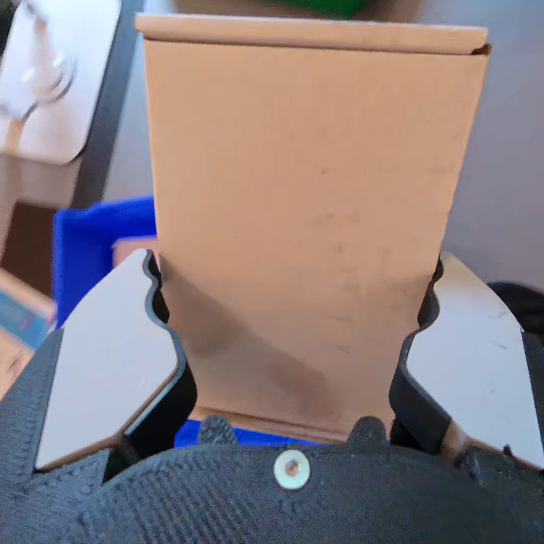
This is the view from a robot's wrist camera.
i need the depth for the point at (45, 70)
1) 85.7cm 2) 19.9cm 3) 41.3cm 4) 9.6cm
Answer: 3) 41.3cm
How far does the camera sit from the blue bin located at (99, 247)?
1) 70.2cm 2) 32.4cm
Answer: 2) 32.4cm
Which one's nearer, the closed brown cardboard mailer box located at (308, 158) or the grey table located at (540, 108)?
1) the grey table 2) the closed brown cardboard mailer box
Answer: 2) the closed brown cardboard mailer box
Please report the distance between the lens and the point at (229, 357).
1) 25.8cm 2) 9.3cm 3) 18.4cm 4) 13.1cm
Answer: 4) 13.1cm
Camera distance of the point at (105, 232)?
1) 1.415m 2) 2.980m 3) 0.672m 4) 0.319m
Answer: 4) 0.319m
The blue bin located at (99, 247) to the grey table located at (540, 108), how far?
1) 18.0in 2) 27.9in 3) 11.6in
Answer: 1) 18.0in
